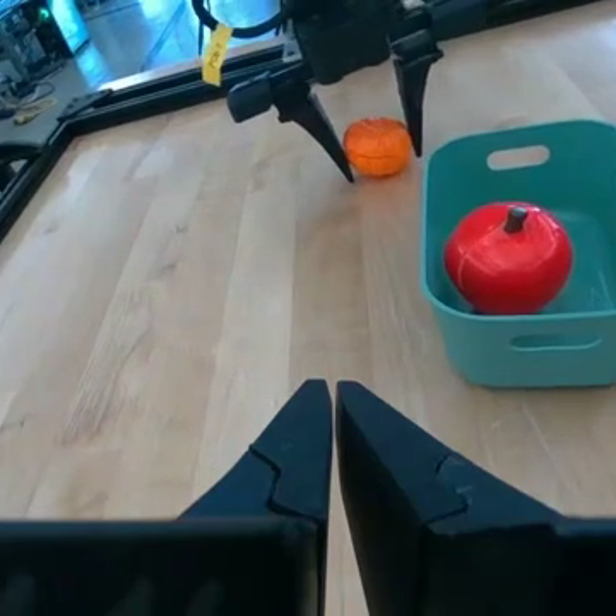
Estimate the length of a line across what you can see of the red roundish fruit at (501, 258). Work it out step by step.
Actual size ≈ 5.6 cm
Edge pixels: (444, 258), (572, 258)
Apparent size = 572 − 444 = 128 px
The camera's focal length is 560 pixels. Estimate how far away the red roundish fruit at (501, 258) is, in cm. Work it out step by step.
Depth = focal length × actual size / apparent size = 560 × 5.6 / 128 = 24.5 cm
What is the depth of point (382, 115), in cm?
49.3
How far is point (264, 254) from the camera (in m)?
0.392
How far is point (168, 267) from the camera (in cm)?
41.3
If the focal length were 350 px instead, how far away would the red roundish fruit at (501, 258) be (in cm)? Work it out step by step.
Depth = focal length × actual size / apparent size = 350 × 5.6 / 128 = 15.3 cm
